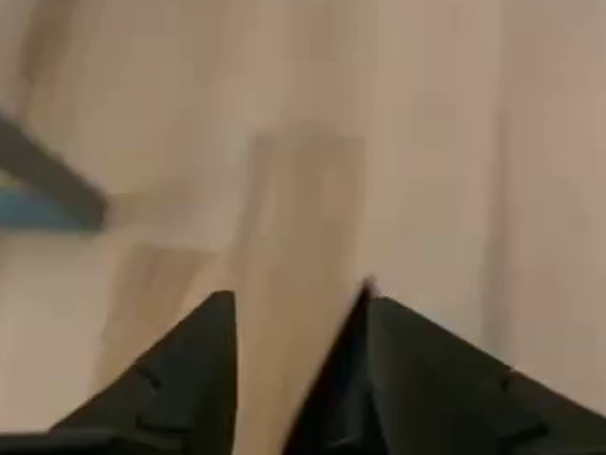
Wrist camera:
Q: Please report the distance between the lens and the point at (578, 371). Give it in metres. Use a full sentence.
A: The estimated depth of the point at (578, 371) from the camera is 0.189 m.
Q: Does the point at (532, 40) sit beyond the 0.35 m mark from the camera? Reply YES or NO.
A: NO
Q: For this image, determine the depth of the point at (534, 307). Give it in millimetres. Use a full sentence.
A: Relative to the camera, the point at (534, 307) sits at a depth of 195 mm.
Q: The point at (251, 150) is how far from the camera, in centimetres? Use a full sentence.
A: The depth of the point at (251, 150) is 22.1 cm.
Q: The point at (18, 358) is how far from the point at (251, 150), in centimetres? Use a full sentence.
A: The 3D distance between the point at (251, 150) and the point at (18, 358) comes to 11.7 cm.
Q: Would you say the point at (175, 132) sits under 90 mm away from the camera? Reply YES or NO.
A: NO
